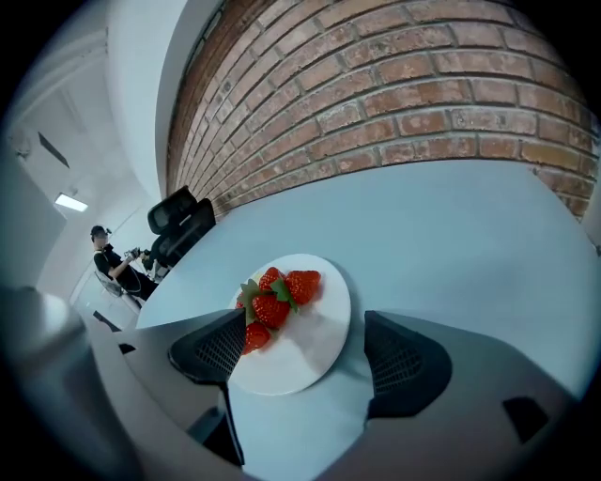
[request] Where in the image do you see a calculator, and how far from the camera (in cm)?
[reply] This photo doesn't show any calculator.
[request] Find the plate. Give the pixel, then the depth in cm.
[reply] (309, 343), 10.5 centimeters
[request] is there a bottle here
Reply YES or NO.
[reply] NO
